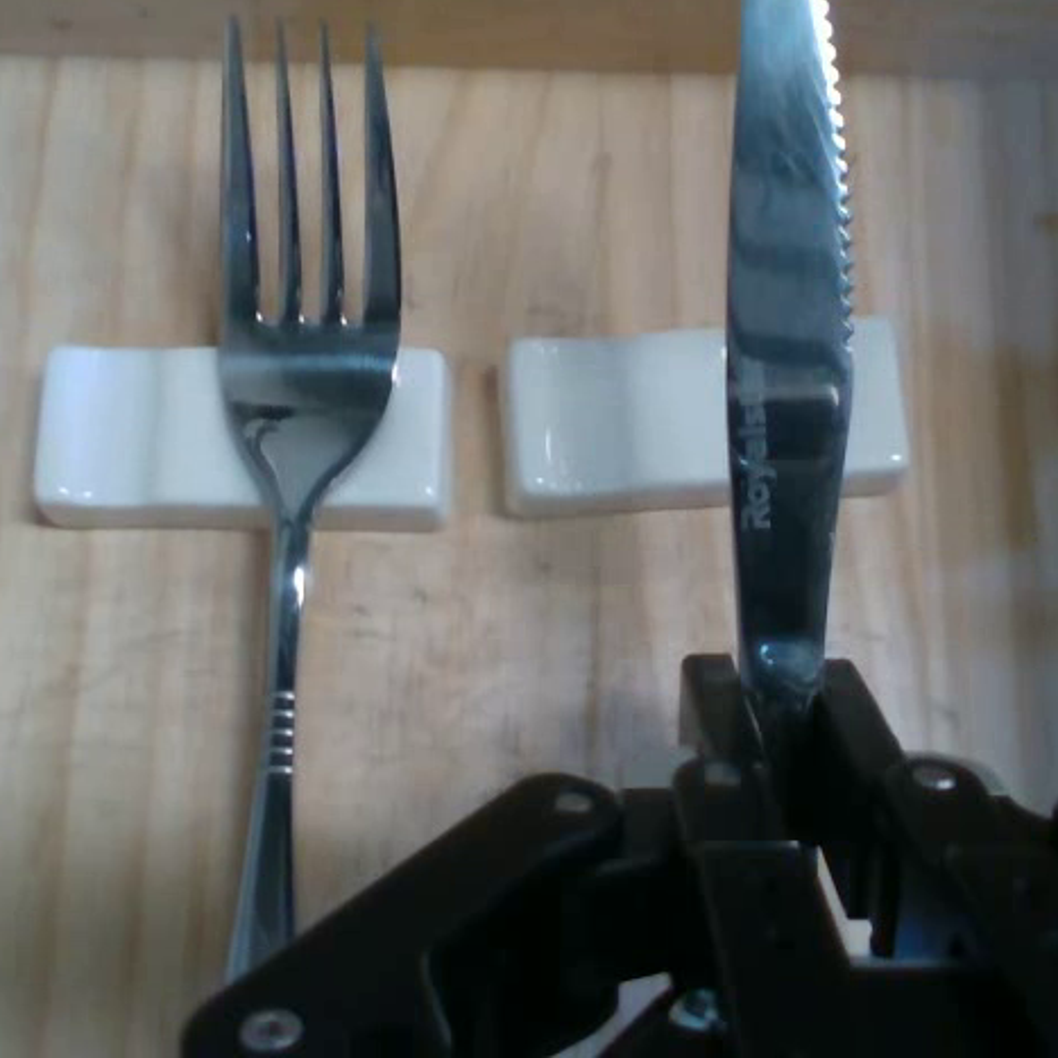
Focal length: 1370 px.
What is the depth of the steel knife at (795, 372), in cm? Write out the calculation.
Real size: about 1.5 cm
Edges: (726, 372), (852, 372)
Apparent size = 852 - 726 = 126 px
Distance from the camera = focal length * real size / apparent size = 1370 * 1.5 / 126 = 16.3 cm
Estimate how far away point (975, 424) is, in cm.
27.3
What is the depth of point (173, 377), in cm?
25.4
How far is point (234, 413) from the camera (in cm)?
24.9
